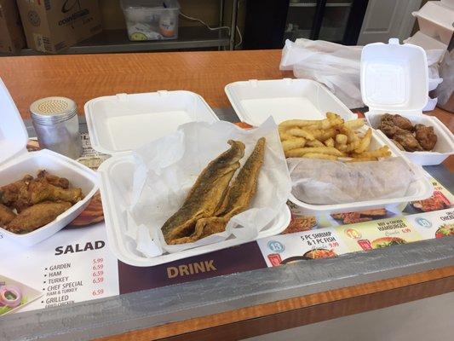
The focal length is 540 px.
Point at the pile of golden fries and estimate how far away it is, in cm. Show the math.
Location: (329, 140)
Edges: (279, 134), (388, 148)
Size in the image = √((388 - 279)² + (148 - 134)²) = 110 px
Real size ≈ 17.3 cm
Distance = focal length × real size / size in the image = 540 × 17.3 / 110 = 84.9 cm
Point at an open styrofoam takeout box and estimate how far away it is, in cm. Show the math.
Location: (313, 108)
Edges: (242, 81), (412, 200)
Size in the image = √((412 - 242)² + (200 - 81)²) = 208 px
Real size ≈ 40.3 cm
Distance = focal length × real size / size in the image = 540 × 40.3 / 208 = 104.6 cm
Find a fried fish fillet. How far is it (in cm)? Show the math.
Location: (232, 198)
Edges: (190, 242), (265, 140)
Size in the image = √((265 - 190)² + (242 - 140)²) = 127 px
Real size ≈ 17.1 cm
Distance = focal length × real size / size in the image = 540 × 17.1 / 127 = 72.7 cm
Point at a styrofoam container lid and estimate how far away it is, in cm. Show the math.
Location: (140, 118)
Edges: (88, 128), (209, 106)
Size in the image = √((209 - 88)² + (128 - 106)²) = 123 px
Real size ≈ 21.7 cm
Distance = focal length × real size / size in the image = 540 × 21.7 / 123 = 95.3 cm
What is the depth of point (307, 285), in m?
0.68
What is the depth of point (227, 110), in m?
1.00
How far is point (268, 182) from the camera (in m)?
0.75
